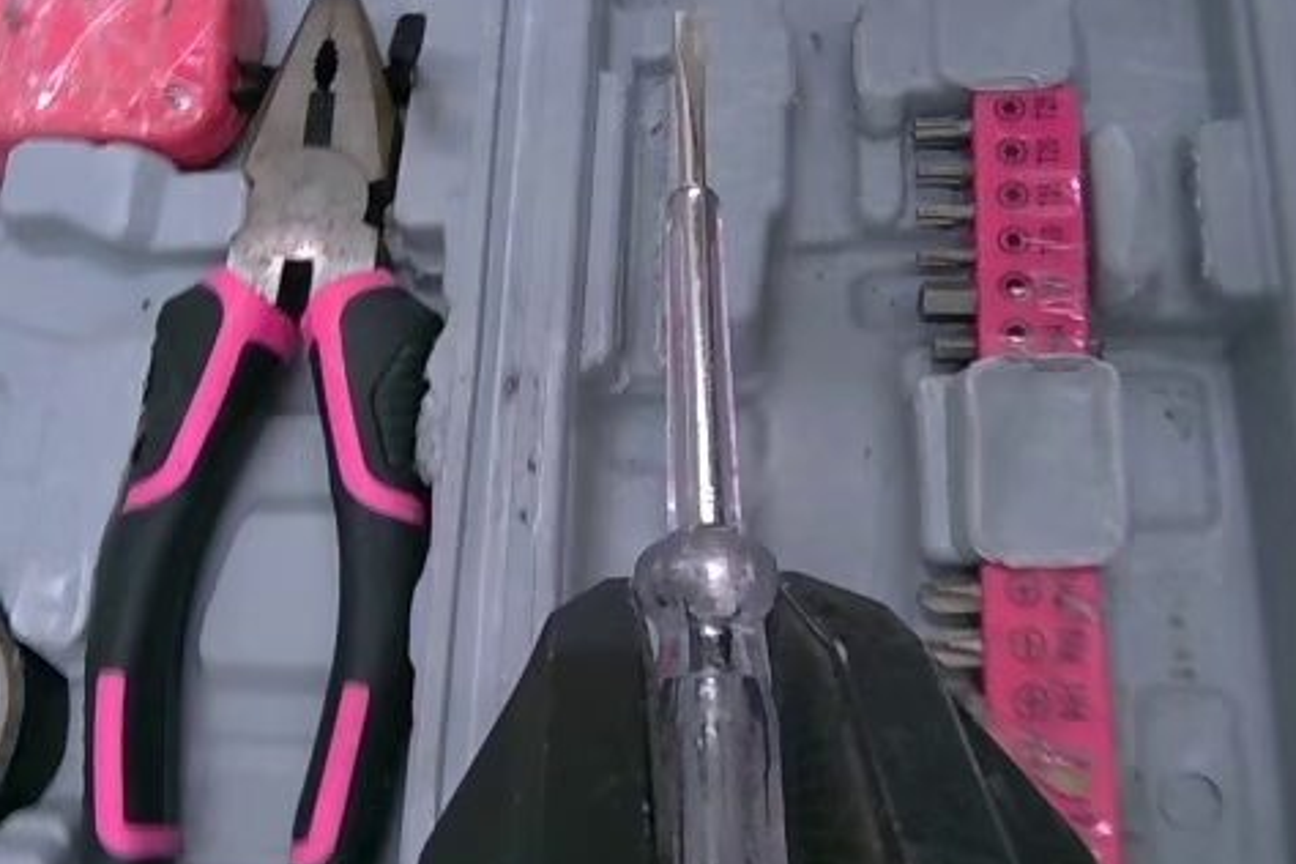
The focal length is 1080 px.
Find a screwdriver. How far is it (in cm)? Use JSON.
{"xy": [704, 583], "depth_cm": 9.1}
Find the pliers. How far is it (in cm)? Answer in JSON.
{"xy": [321, 146], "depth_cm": 18.3}
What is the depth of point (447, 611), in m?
0.155
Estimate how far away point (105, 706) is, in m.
0.156
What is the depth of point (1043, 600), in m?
0.146
